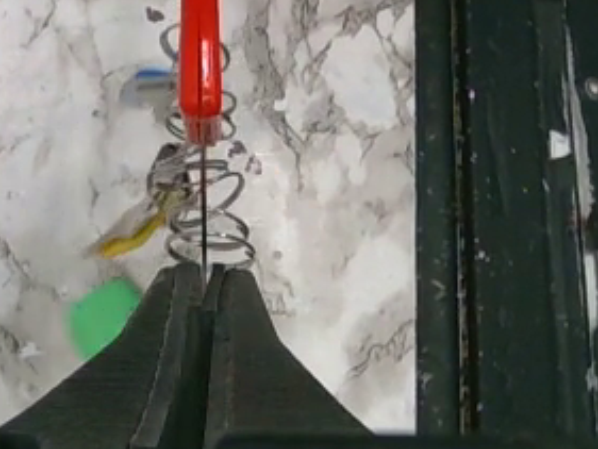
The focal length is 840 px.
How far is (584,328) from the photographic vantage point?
432 mm

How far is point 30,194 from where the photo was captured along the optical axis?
0.364 m

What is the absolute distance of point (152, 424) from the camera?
0.083m

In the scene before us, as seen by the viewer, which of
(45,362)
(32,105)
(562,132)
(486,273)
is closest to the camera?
(45,362)

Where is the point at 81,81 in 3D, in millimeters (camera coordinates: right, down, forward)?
(-102, -67, 385)

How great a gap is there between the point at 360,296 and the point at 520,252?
0.093 m

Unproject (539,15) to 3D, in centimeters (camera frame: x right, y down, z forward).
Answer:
(13.7, -12.0, 48.0)

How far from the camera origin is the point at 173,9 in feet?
1.347

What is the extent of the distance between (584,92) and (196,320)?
398mm

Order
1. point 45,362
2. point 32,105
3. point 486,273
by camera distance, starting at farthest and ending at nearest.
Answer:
point 486,273
point 32,105
point 45,362

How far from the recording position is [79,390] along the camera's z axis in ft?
0.300

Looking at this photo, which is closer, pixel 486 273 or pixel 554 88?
pixel 486 273

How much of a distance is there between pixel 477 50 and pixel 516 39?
26 mm

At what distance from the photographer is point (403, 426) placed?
392mm

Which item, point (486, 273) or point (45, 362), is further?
point (486, 273)

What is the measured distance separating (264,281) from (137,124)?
9.5cm

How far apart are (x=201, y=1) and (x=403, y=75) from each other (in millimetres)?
325

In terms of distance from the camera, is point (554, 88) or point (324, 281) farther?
point (554, 88)

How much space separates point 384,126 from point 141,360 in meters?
0.341

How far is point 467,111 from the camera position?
451 millimetres

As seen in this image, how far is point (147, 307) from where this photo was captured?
123mm

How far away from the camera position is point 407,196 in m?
0.423

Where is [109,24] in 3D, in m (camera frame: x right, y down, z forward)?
(-0.092, -0.097, 0.397)
